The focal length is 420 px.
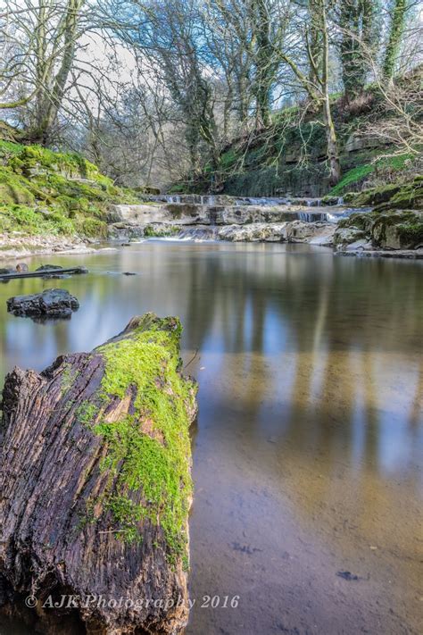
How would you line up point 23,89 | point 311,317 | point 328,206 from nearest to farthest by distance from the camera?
point 311,317 < point 23,89 < point 328,206

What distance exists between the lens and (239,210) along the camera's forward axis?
16641 mm

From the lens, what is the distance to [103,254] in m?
9.78

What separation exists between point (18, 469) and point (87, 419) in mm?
200

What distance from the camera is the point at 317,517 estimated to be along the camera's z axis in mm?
1263

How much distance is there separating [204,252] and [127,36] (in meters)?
7.43

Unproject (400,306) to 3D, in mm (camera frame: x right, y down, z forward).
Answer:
(1985, -113, 4441)

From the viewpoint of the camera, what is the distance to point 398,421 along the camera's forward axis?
1.86 m

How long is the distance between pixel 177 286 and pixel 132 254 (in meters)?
4.46

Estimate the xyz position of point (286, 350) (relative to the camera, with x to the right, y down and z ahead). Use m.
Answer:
(0.52, 0.23, 2.94)

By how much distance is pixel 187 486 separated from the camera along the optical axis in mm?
1263

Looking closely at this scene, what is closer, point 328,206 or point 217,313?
point 217,313

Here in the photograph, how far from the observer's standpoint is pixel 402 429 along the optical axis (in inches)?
70.6

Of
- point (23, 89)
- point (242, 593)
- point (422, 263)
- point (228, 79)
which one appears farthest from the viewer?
point (228, 79)

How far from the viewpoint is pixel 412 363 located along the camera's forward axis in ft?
8.61

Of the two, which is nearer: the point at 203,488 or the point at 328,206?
the point at 203,488

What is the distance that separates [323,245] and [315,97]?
29.6 feet

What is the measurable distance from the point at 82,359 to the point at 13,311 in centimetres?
288

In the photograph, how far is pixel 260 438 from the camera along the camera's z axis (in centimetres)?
172

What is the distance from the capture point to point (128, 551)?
89 cm

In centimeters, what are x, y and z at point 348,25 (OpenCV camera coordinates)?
(572, -1218, 1762)

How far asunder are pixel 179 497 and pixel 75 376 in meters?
0.48
